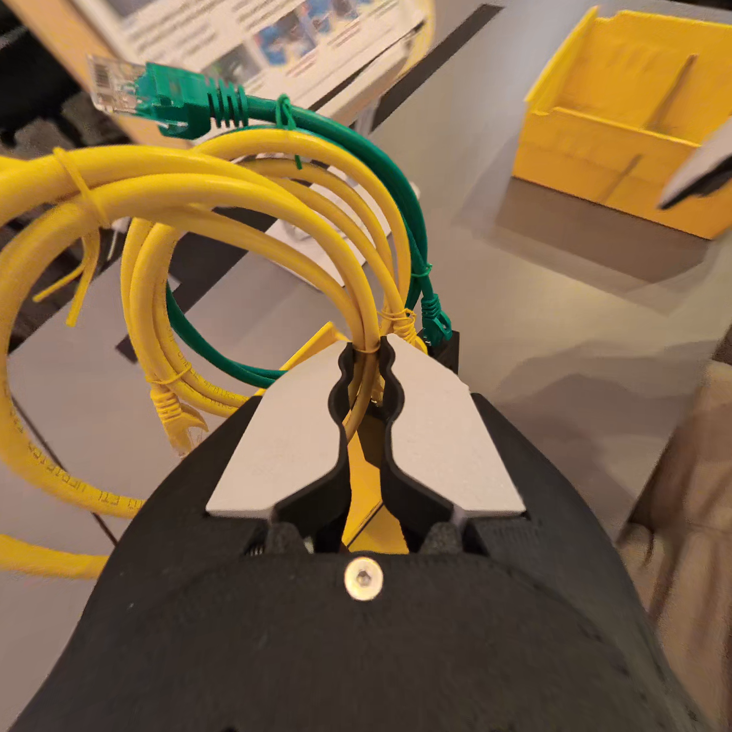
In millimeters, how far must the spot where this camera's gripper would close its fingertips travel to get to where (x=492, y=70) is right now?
706

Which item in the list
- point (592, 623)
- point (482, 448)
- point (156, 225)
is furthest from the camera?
point (156, 225)

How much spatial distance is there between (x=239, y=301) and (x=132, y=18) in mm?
272

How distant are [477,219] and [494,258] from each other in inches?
2.83

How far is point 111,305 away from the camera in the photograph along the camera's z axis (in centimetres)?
47.2

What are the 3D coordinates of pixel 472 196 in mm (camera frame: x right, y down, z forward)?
(159, -255, 461)

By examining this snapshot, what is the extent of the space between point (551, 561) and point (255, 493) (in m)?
0.058

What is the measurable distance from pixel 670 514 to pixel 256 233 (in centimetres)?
48.1

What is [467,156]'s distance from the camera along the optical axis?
0.489 m

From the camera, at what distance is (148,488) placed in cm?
36.8

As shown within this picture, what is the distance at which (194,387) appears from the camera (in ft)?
0.424

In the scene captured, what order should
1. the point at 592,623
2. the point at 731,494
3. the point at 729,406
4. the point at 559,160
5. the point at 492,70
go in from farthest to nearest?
the point at 492,70 > the point at 559,160 > the point at 729,406 > the point at 731,494 > the point at 592,623

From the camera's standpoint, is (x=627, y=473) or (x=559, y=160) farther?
(x=559, y=160)

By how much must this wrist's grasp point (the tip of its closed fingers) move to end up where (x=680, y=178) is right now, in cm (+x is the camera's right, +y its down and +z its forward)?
(20.2, -11.0, 5.5)

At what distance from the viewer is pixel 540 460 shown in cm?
7.3

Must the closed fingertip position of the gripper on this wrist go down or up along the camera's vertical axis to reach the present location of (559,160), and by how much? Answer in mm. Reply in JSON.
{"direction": "up", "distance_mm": 259}

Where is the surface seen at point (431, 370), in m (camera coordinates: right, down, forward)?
(0.022, 0.002, 0.104)

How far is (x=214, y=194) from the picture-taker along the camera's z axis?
0.264ft

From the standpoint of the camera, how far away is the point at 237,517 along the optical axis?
0.203ft

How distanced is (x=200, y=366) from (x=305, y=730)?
438 mm

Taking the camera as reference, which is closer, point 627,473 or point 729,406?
point 627,473

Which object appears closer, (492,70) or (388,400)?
(388,400)

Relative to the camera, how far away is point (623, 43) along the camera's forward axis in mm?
420

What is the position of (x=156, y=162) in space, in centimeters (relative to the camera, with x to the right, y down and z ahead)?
(-5.1, -5.0, 7.5)

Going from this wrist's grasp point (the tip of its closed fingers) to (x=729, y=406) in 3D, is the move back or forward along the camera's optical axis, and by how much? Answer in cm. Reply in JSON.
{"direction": "forward", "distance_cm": 20.3}

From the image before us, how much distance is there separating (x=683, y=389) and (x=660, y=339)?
0.060 m

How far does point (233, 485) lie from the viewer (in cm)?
6.7
